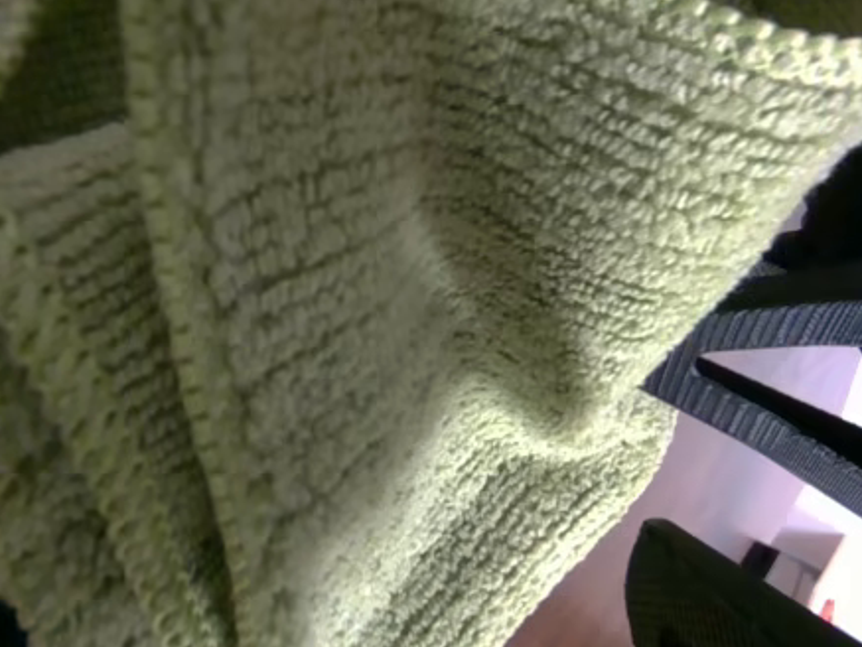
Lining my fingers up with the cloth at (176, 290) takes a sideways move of 15 mm to the left.
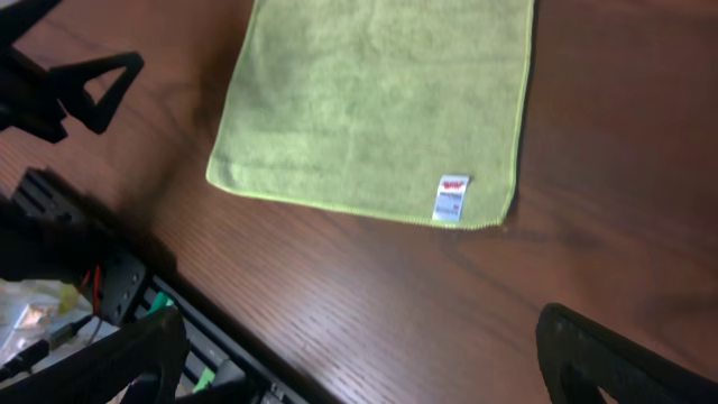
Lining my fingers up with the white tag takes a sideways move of 80 mm to the right.
